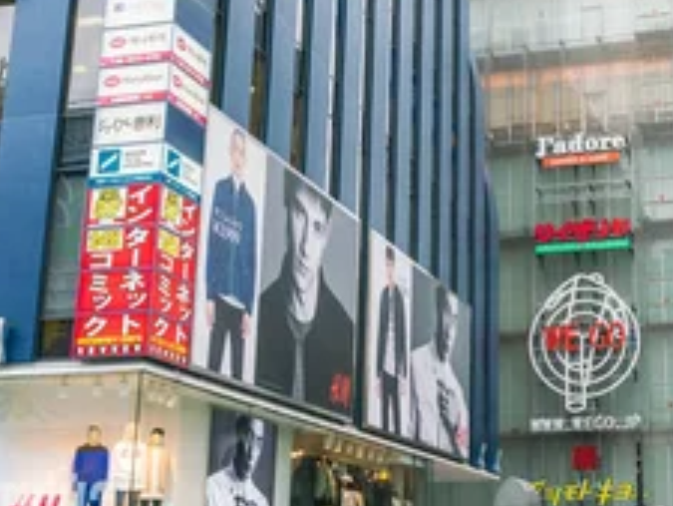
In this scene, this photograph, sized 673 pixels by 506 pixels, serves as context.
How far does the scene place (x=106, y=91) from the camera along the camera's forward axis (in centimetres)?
2203

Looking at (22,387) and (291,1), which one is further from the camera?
(291,1)

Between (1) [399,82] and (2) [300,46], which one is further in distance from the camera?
(1) [399,82]

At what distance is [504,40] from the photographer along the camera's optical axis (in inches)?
2076

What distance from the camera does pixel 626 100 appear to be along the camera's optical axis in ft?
164

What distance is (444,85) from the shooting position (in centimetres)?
4096

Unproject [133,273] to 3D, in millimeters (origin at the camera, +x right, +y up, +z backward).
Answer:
(-3458, -359, -20975)

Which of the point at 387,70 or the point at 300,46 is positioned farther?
the point at 387,70

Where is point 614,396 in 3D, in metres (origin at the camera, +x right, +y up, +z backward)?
(11.37, -5.91, -46.16)

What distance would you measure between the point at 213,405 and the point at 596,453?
25.6 metres

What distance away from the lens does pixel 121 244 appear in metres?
21.1

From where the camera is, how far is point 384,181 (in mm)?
33739

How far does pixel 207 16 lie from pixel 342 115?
8.44m

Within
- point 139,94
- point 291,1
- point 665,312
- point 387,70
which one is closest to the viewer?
point 139,94

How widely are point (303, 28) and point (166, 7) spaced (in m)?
7.78

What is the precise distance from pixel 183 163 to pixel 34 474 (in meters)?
6.14

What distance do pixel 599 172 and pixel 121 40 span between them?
30230 mm

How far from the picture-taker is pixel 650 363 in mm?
46562

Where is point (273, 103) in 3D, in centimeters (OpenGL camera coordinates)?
(-136, 340, -2673)

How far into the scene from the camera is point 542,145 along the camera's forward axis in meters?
48.9

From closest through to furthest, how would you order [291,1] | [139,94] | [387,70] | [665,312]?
[139,94]
[291,1]
[387,70]
[665,312]

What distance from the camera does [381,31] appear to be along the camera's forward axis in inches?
1374

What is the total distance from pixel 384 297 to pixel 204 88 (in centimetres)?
1105
